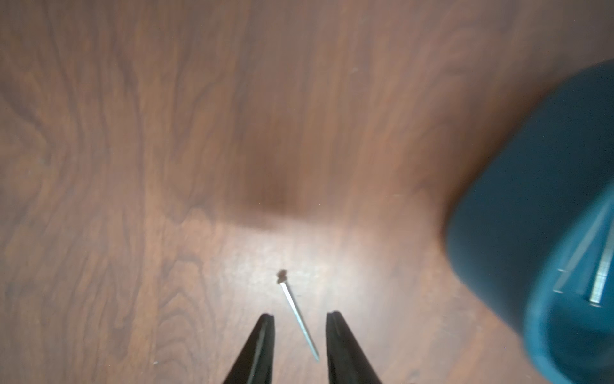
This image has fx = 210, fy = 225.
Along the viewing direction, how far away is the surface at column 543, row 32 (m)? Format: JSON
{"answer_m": 0.122}
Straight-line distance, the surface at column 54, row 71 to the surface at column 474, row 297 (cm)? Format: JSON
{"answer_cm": 28.9}
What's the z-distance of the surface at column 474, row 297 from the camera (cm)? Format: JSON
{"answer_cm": 16.3}
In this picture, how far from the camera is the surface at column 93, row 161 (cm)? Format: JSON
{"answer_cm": 11.5}
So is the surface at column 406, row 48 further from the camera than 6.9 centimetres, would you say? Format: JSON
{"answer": true}
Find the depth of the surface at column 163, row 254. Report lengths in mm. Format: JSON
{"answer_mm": 131}
